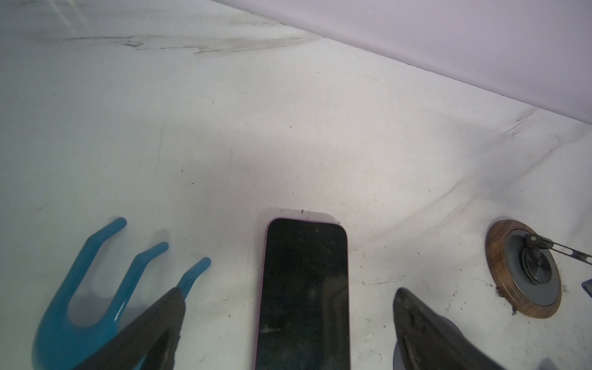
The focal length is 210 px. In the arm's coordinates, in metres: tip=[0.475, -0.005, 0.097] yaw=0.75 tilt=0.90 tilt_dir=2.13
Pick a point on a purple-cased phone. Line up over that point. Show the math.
Purple-cased phone: at (304, 288)
Spot straight below the gripper: (270, 291)
Offset right in the image ≈ 0.026 m
Offset up in the image ≈ 0.002 m
Image right, in the arm's axes = (cos(yaw), sin(yaw)) = (cos(0.75), sin(0.75)) = (0.732, 0.682)
Image up, in the arm's axes = (-sin(yaw), cos(yaw)) = (-0.682, 0.732)
Move = offset right × image right + offset up × image up = 0.026 × (0.732, 0.682) + 0.002 × (-0.682, 0.732) = (0.018, 0.019) m
New position = tip + move = (0.475, -0.005) + (0.018, 0.019) = (0.493, 0.014) m
Length of the move = √(0.018² + 0.019²) = 0.026 m
Already lined up (within 0.02 m)? 0.026 ≥ 0.02, so no
